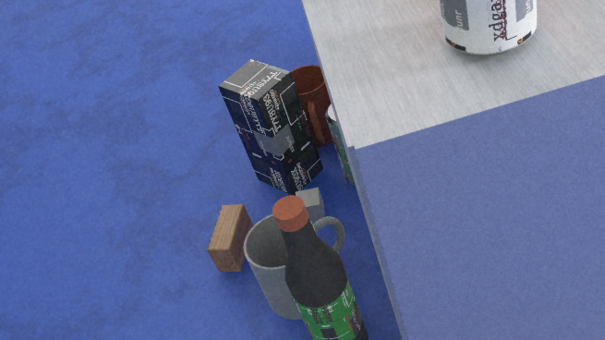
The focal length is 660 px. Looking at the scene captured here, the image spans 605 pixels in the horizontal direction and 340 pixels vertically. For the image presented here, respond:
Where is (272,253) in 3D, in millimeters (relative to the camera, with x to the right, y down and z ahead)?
(-38, 104, 828)

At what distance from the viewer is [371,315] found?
0.78 m

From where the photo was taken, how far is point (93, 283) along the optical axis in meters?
0.93

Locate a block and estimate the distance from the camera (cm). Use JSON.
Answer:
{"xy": [230, 237], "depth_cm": 85.7}

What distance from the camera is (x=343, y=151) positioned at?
2.906ft

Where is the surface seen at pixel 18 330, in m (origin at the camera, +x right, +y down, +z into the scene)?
(-0.385, 0.217, 0.905)

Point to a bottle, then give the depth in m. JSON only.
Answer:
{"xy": [320, 287], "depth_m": 0.645}

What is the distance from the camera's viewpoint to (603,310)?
0.49 m

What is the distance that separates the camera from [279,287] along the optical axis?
75.7 cm

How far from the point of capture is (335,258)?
657 millimetres

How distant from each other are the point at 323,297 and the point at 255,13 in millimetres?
858

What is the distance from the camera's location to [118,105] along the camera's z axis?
4.107 feet

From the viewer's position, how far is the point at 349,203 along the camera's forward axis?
91.3 cm

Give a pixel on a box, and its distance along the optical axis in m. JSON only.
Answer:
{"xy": [272, 126], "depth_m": 0.865}
